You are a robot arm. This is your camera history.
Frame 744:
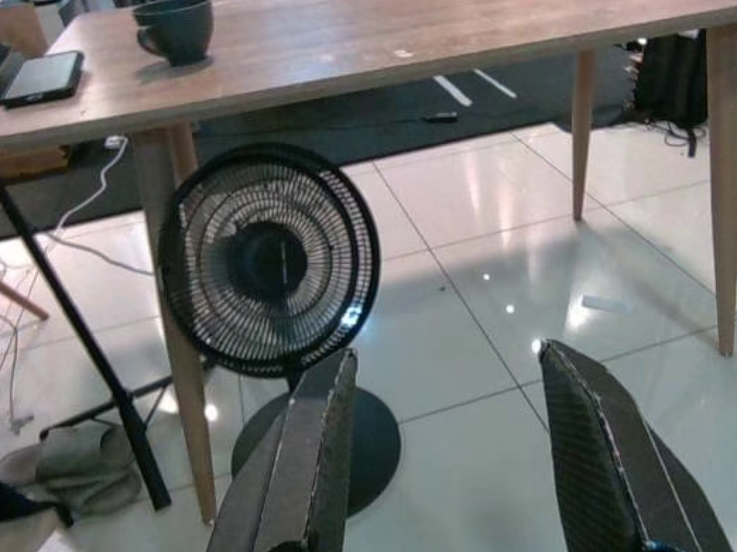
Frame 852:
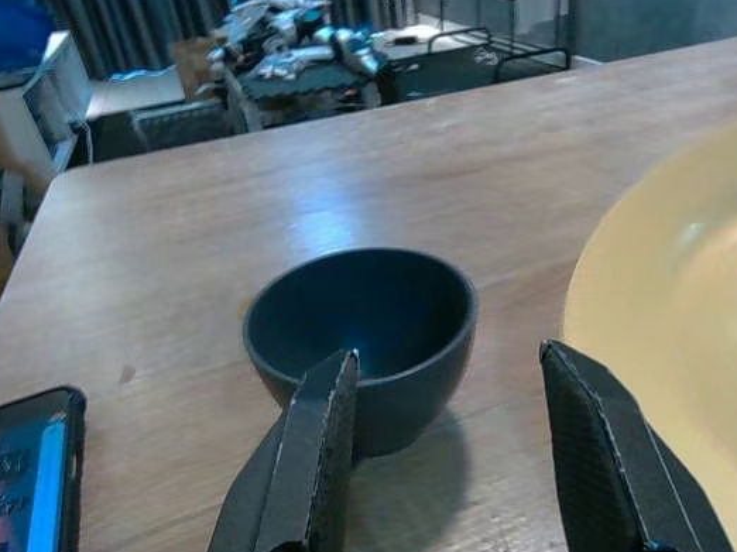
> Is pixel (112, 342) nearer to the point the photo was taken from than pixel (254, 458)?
No.
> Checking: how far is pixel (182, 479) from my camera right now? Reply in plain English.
The depth is 10.4in.
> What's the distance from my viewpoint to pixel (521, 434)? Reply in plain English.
It's roughly 10.0in from the lens.
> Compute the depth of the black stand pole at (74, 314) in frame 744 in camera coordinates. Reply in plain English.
I'd say 36.5in.
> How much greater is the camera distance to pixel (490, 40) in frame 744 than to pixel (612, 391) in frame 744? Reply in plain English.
About 23.3in further away.
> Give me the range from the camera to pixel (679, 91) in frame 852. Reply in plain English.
26.5in.
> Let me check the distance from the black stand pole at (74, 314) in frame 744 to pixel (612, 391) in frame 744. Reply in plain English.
My estimate is 38.6in.
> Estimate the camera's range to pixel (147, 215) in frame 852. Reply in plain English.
Roughly 21.0in.
